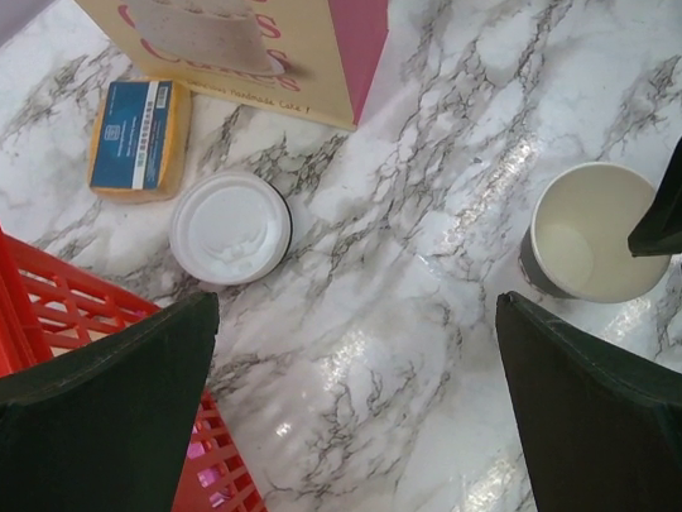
1. Give your best guess for how wide the round white lid at pixel column 230, row 228 is. (in millimetres) A rough figure will do. Just the number.
96
2. How far is the orange-blue card at pixel column 139, row 137 from the cup at pixel column 598, row 231 in millimetres? A rough figure will do. Just the number.
385
